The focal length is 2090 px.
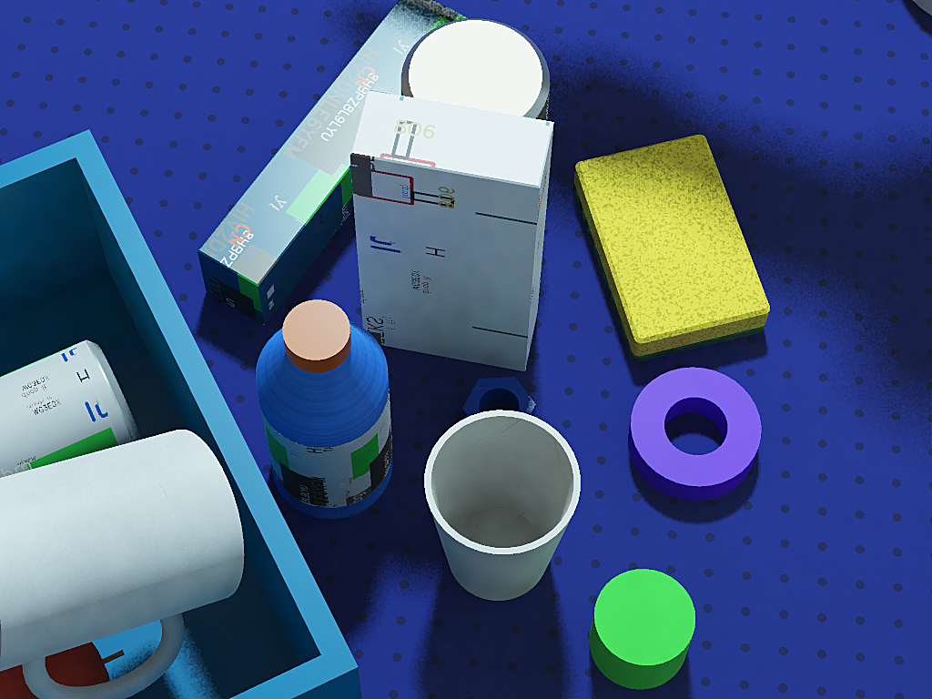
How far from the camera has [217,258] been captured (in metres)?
1.058

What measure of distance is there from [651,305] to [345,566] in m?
0.206

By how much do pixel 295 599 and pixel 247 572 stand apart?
0.134m

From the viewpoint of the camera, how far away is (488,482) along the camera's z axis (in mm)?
1020

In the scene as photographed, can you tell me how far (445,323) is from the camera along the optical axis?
3.445 feet

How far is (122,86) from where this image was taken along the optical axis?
115.7 cm

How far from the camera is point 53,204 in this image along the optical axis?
102.1 centimetres

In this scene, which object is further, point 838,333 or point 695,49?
point 695,49

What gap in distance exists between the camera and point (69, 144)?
1000 mm

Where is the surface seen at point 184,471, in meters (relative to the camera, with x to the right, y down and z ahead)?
(-0.121, 0.052, 0.899)

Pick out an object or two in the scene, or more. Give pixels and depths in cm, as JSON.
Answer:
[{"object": "bottle", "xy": [326, 411], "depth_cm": 94.5}, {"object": "box", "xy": [450, 227], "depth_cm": 96.2}]

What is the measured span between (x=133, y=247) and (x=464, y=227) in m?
0.156

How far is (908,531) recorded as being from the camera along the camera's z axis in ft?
3.426

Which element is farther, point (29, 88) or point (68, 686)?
point (29, 88)

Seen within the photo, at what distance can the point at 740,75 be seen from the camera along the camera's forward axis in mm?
1164

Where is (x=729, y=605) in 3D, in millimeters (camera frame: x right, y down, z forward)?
(129, 126, 1026)

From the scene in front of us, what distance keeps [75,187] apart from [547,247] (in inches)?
10.00

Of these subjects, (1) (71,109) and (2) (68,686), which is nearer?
(2) (68,686)
